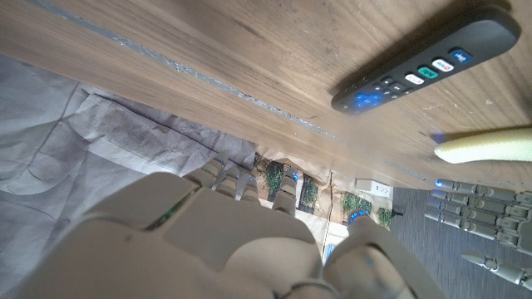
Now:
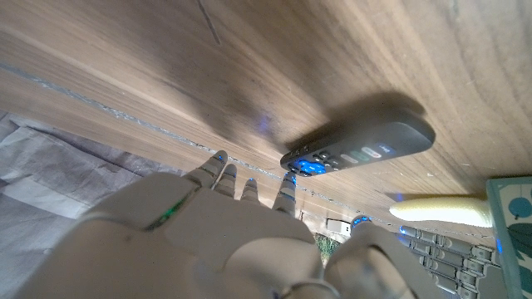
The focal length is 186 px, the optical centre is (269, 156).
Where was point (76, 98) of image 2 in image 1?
[145, 54]
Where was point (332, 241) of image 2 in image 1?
[360, 199]
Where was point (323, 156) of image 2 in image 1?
[385, 82]
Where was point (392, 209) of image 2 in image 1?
[437, 151]
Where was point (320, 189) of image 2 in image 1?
[358, 138]
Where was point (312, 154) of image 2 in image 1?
[372, 83]
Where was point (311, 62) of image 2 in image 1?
out of view
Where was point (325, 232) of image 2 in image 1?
[354, 191]
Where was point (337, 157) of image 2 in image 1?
[401, 80]
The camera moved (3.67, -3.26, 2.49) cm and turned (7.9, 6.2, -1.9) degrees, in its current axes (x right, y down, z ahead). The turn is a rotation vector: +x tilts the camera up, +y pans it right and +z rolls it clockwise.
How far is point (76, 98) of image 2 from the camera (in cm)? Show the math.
Same point in image 1: (145, 54)
Lens distortion: small, but non-square pixels can throw off triangulation
Depth ≈ 20.8 cm
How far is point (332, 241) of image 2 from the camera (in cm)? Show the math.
Same point in image 1: (360, 199)
Lens distortion: small, but non-square pixels can throw off triangulation
Depth ≈ 78.0 cm
